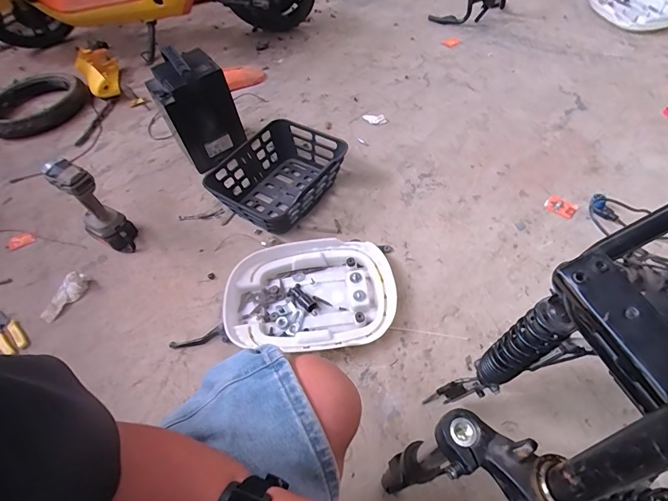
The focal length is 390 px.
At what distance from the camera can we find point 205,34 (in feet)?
5.418

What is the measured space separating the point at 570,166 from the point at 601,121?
278 mm

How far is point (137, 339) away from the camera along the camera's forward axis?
0.848 m

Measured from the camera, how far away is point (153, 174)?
1152 millimetres

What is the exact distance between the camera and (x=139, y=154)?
1182 mm

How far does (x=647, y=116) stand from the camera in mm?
1217

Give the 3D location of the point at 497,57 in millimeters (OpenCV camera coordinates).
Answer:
(650, -766, 1530)

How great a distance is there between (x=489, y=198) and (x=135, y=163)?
1.033 meters

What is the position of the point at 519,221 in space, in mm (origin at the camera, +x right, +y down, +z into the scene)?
(464, -74, 962)

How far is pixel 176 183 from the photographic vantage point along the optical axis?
3.687 feet

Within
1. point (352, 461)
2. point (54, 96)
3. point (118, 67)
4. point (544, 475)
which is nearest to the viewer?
point (544, 475)

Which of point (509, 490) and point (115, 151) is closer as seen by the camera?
point (509, 490)

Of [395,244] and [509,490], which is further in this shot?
[395,244]

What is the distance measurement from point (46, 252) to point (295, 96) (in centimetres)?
91.4

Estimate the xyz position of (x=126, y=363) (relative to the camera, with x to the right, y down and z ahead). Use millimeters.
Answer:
(-447, 243, 830)

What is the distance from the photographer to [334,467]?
377 millimetres

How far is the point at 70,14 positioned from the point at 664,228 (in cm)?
164.6

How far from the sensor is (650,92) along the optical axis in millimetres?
1307

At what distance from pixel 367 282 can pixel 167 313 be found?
17.96 inches

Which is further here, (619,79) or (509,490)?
(619,79)

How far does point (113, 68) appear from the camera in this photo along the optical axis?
4.757 feet

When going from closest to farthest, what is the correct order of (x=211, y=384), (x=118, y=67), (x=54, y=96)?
(x=211, y=384), (x=54, y=96), (x=118, y=67)

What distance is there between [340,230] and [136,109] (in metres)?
0.857
